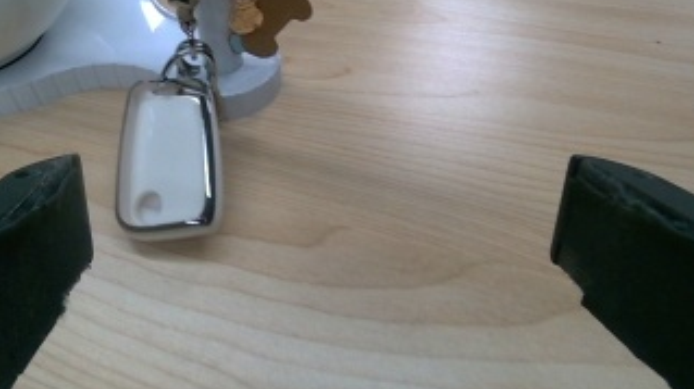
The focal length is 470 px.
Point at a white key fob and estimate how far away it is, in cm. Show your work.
Position in the image: (168, 190)
Opposite edges: (120, 159), (218, 159)
Apparent size = 218 - 120 = 98 px
Real size ~ 3.9 cm
Distance from the camera = focal length * real size / apparent size = 470 * 3.9 / 98 = 18.7 cm
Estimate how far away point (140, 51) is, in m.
0.244
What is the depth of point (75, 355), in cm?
15.6
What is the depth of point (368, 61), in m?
0.255
